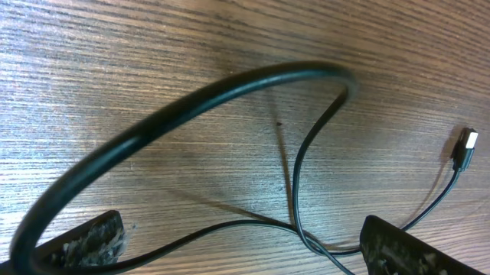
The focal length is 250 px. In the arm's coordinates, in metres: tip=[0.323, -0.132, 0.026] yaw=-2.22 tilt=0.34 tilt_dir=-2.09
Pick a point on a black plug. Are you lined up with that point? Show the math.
Black plug: pixel (465, 145)
Going straight down, the gripper lands at: (218, 172)
Offset right in the picture ≈ 0.190 m
Offset up in the picture ≈ -0.010 m, after correcting for the viewing angle (in raw pixels, the point is above the landing spot)
Picture right, in the arm's axes = (cos(yaw), sin(yaw)) = (cos(-2.22), sin(-2.22)) = (-0.605, -0.797)
Picture up, in the arm's axes = (-sin(yaw), cos(yaw)) = (0.797, -0.605)
Move = offset right × picture right + offset up × picture up = 0.190 × (-0.605, -0.797) + (-0.010) × (0.797, -0.605) = (-0.123, -0.145) m
Target = tip + move = (0.323, -0.132) + (-0.123, -0.145) = (0.200, -0.277) m
Length of the move = √((-0.123)² + (-0.145)²) = 0.190 m
Lined up (within 0.02 m)? 0.190 ≥ 0.02, so no
